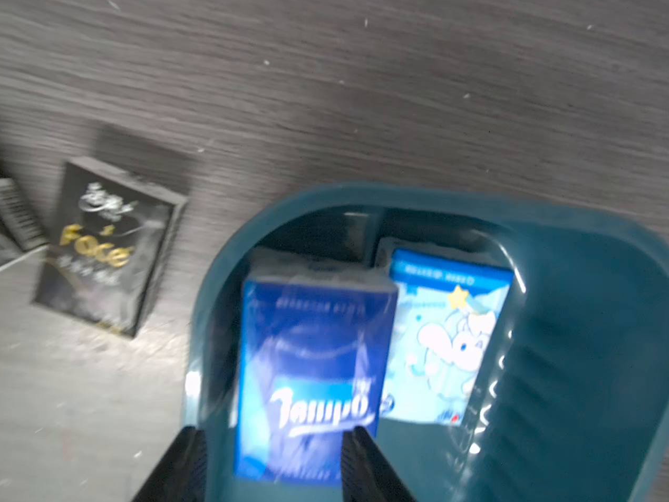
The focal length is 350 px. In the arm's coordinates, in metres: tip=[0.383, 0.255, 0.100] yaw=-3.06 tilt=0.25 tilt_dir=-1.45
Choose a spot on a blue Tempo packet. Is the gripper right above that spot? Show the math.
Blue Tempo packet: at (313, 359)
Where the gripper would land: (285, 383)
Gap right in the picture ≈ 0.010 m
Gap up in the picture ≈ 0.007 m
Picture right, in the arm's axes = (cos(yaw), sin(yaw)) = (cos(-3.06), sin(-3.06)) = (-0.997, -0.082)
Picture up, in the arm's axes = (-sin(yaw), cos(yaw)) = (0.082, -0.997)
Move = gap right * picture right + gap up * picture up = 0.010 * (-0.997, -0.082) + 0.007 * (0.082, -0.997) = (-0.009, -0.008) m
New position = tip + move = (0.383, 0.255) + (-0.009, -0.008) = (0.374, 0.247) m
Length of the move = sqrt((-0.009)^2 + (-0.008)^2) = 0.012 m
Lined up (within 0.02 m)? 0.012 < 0.02, so yes
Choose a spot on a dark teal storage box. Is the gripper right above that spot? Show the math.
Dark teal storage box: at (614, 359)
Where the gripper would land: (285, 383)
Gap right in the picture ≈ 0.124 m
Gap up in the picture ≈ 0.000 m
Picture right, in the arm's axes = (cos(yaw), sin(yaw)) = (cos(-3.06), sin(-3.06)) = (-0.997, -0.082)
Picture up, in the arm's axes = (-sin(yaw), cos(yaw)) = (0.082, -0.997)
Move = gap right * picture right + gap up * picture up = 0.124 * (-0.997, -0.082) + 0.000 * (0.082, -0.997) = (-0.124, -0.010) m
New position = tip + move = (0.383, 0.255) + (-0.124, -0.010) = (0.259, 0.245) m
Length of the move = sqrt((-0.124)^2 + (-0.010)^2) = 0.124 m
Lined up (within 0.02 m)? 0.124 >= 0.02, so no
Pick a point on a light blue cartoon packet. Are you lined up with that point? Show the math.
Light blue cartoon packet: at (444, 338)
Where the gripper would land: (285, 383)
Gap right in the picture ≈ 0.066 m
Gap up in the picture ≈ 0.000 m
Picture right, in the arm's axes = (cos(yaw), sin(yaw)) = (cos(-3.06), sin(-3.06)) = (-0.997, -0.082)
Picture up, in the arm's axes = (-sin(yaw), cos(yaw)) = (0.082, -0.997)
Move = gap right * picture right + gap up * picture up = 0.066 * (-0.997, -0.082) + 0.000 * (0.082, -0.997) = (-0.066, -0.005) m
New position = tip + move = (0.383, 0.255) + (-0.066, -0.005) = (0.317, 0.250) m
Length of the move = sqrt((-0.066)^2 + (-0.005)^2) = 0.066 m
Lined up (within 0.02 m)? 0.066 >= 0.02, so no
